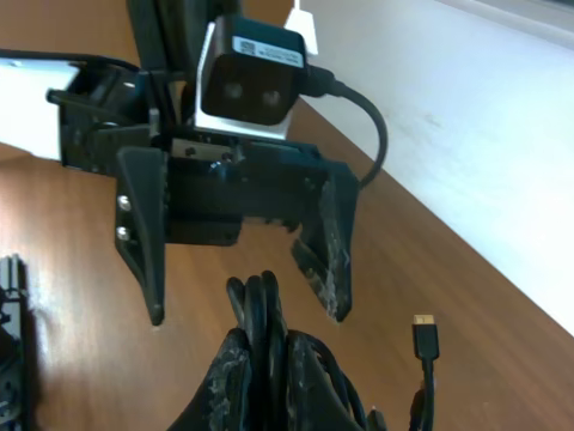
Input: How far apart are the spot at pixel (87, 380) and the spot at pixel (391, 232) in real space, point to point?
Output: 56.3 cm
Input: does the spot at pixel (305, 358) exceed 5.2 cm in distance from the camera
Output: yep
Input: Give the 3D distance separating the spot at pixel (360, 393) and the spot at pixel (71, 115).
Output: 48.1 cm
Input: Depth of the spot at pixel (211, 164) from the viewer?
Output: 21.9 cm
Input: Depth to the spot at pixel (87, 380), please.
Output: 52.9 cm
